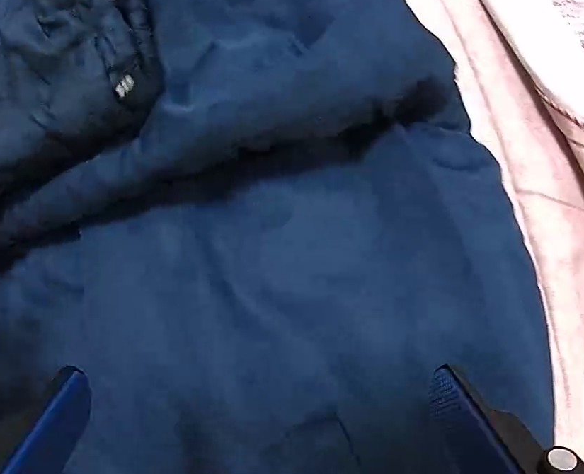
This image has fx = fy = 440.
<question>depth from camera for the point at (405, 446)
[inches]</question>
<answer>Approx. 6.3 in</answer>
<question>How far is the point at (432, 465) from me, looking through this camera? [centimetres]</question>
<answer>Approx. 15.4 cm</answer>
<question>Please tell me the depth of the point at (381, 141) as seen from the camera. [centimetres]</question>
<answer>Approx. 19.7 cm</answer>
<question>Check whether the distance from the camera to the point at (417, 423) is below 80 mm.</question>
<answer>No</answer>
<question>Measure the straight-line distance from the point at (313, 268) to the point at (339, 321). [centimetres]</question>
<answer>Approx. 2.6 cm</answer>
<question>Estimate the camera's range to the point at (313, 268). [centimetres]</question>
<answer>Approx. 19.0 cm</answer>
